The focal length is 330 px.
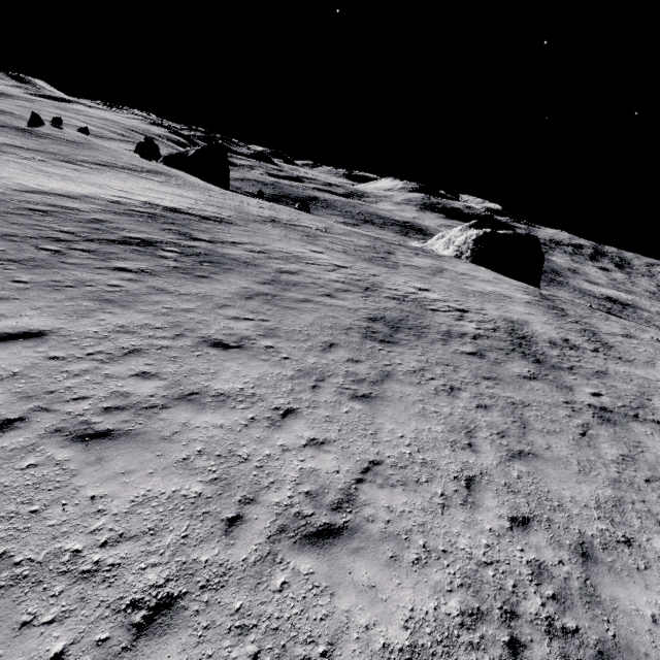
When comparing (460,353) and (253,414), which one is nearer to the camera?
(253,414)

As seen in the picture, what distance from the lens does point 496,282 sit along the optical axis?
100 feet

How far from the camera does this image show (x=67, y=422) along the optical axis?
18.9 ft

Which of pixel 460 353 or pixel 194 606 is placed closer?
pixel 194 606

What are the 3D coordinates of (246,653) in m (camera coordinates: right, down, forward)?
(-0.92, 3.56, 3.64)

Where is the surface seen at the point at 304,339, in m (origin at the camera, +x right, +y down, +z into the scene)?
(-0.84, 0.33, 11.02)

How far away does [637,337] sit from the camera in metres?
24.0

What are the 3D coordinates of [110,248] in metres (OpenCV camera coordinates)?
(-9.24, -3.46, 13.91)

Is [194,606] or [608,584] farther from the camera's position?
[608,584]

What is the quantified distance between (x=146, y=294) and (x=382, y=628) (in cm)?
1084

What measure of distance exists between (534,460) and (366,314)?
8463 millimetres

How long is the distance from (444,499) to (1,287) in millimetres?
12475

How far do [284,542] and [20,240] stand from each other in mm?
14547

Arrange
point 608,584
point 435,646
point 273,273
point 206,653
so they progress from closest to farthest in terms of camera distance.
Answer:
point 206,653
point 435,646
point 608,584
point 273,273

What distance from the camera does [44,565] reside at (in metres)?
3.89

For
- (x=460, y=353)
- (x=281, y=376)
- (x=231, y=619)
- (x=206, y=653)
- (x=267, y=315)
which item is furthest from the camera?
(x=460, y=353)

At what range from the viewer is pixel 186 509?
491 cm

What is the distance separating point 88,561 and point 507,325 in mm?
20176

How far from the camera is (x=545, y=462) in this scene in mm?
8219

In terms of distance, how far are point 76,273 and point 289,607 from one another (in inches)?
465

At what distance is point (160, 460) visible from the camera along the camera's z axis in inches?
219

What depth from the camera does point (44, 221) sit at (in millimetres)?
14719

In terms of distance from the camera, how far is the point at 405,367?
11.1m
